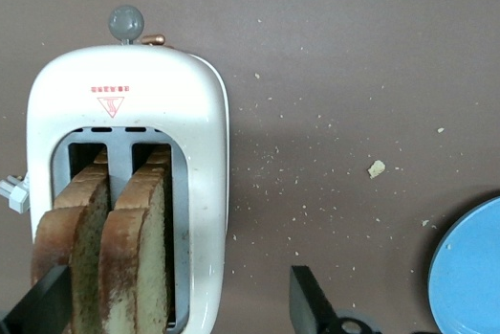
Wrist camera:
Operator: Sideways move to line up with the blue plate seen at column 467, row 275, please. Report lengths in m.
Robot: Approximately 0.29 m right.
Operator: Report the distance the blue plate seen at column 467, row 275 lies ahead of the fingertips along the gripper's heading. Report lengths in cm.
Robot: The blue plate seen at column 467, row 275: 22 cm.
